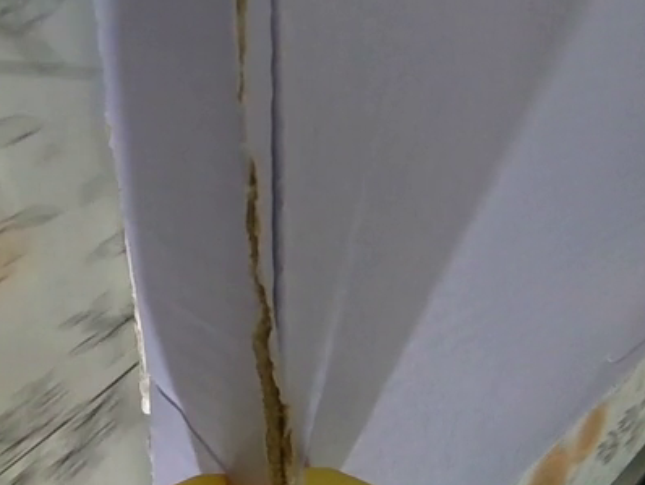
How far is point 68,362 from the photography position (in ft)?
0.304

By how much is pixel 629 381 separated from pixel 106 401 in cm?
28.3

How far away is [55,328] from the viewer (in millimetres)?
90

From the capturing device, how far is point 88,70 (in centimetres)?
8.5

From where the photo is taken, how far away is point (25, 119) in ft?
0.263

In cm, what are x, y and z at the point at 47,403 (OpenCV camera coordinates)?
(-4.2, 2.4, 9.1)

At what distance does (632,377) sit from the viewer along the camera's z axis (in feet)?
1.036

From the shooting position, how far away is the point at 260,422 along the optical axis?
9.1cm

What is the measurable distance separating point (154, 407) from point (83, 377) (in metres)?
0.014

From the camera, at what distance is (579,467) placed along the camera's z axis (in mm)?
291

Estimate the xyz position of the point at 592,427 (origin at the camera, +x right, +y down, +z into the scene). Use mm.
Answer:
(119, 82, 290)

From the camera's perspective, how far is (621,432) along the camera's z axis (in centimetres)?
32.7

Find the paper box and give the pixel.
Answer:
(459, 145)

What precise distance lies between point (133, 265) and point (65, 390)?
0.073 ft
